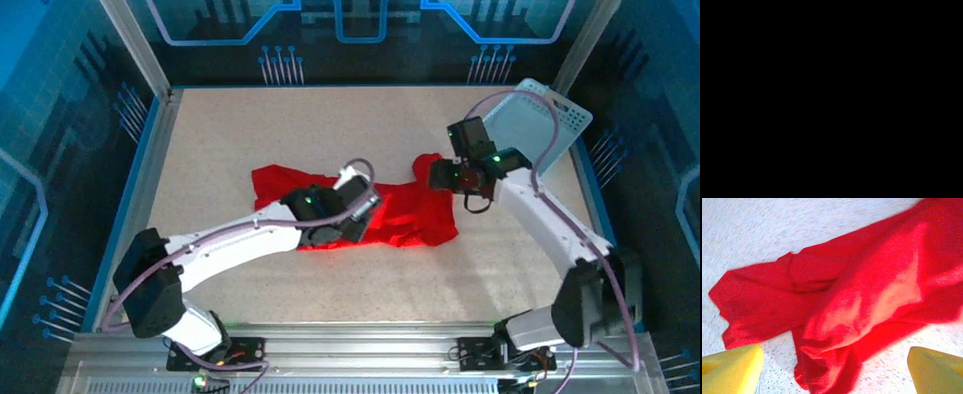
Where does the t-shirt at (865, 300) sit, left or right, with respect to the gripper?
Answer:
Right.
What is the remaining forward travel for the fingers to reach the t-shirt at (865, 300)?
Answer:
Around 9.0 centimetres.
